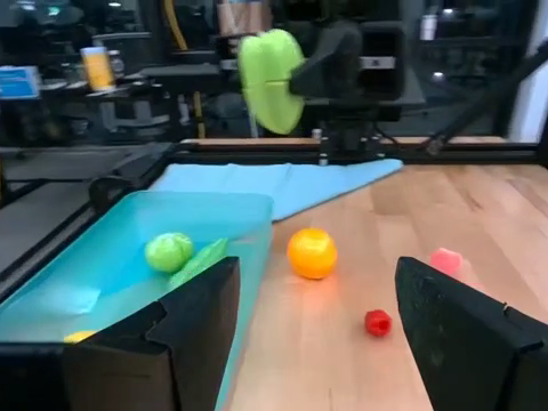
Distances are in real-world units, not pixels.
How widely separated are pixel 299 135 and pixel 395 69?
732 mm

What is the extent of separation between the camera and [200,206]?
470 mm

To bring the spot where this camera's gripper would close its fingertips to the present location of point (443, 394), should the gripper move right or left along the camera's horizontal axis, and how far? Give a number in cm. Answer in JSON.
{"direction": "right", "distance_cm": 2.3}

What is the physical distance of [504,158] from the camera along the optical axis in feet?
2.25

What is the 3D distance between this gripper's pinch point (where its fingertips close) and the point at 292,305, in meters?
0.28

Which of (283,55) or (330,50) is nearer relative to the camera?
(283,55)

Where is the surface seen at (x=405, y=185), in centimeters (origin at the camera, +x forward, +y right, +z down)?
(62.2, 22.5, -3.4)

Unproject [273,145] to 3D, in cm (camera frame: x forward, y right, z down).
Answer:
(80.2, -0.1, -13.0)

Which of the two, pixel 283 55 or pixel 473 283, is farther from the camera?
pixel 473 283

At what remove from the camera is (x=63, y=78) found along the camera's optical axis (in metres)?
2.15

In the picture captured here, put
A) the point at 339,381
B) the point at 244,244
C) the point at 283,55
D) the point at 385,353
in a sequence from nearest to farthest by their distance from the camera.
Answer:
the point at 283,55
the point at 339,381
the point at 385,353
the point at 244,244

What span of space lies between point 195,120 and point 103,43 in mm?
727

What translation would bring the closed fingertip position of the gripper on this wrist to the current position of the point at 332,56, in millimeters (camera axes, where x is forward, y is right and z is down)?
(186, 33, -140)

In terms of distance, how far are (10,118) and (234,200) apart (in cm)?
387.9

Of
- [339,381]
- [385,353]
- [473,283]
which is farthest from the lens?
[473,283]

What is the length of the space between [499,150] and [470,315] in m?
0.77

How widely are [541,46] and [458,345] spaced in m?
0.73

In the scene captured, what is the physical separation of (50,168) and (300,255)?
345.7 cm

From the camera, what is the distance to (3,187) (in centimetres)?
276.5

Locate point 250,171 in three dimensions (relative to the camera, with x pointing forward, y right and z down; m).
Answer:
(0.700, -0.044, -0.063)

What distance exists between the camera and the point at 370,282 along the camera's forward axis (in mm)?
400

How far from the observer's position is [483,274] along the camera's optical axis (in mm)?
401

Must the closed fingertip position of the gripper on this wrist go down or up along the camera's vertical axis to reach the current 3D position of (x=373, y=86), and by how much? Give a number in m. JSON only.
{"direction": "up", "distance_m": 0.127}

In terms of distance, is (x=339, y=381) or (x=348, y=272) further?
(x=348, y=272)

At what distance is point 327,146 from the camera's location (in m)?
0.73

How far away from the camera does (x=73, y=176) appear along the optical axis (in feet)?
9.96

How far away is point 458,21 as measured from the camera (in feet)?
10.88
